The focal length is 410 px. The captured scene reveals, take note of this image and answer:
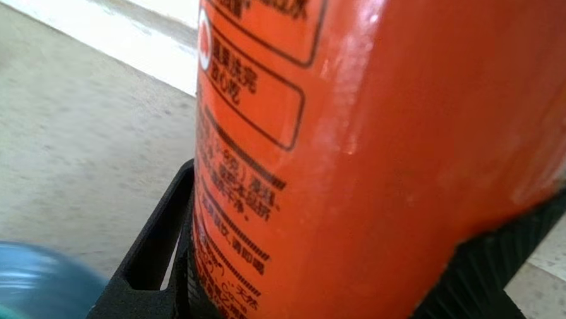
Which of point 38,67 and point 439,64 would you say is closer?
point 439,64

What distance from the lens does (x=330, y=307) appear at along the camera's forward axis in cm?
6.0

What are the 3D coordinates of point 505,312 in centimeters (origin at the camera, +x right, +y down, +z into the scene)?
(4.4, 3.1, 8.3)

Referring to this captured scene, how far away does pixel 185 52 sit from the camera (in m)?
0.25

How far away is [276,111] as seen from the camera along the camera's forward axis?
1.93 inches

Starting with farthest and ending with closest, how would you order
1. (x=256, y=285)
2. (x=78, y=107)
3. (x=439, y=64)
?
(x=78, y=107) > (x=256, y=285) > (x=439, y=64)

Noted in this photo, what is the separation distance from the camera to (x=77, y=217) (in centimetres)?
21.8

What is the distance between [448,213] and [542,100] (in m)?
0.02

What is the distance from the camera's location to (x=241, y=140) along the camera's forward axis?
0.177ft

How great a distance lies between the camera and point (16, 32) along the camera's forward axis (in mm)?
301

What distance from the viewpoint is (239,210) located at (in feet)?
0.19

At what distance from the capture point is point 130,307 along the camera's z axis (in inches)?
2.89

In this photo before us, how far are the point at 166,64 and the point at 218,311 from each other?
0.738 ft

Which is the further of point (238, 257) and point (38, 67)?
point (38, 67)

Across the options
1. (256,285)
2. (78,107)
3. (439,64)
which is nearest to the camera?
(439,64)

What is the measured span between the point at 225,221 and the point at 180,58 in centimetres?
21.5

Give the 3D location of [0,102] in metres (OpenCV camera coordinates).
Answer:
(-0.189, -0.038, 0.261)

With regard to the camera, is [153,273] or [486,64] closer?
[486,64]

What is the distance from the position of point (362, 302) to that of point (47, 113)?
0.27m

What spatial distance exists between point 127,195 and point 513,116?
8.59 inches

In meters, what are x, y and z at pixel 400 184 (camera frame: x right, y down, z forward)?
(0.014, 0.003, 0.048)

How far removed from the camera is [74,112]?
0.858 feet

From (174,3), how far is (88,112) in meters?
0.09
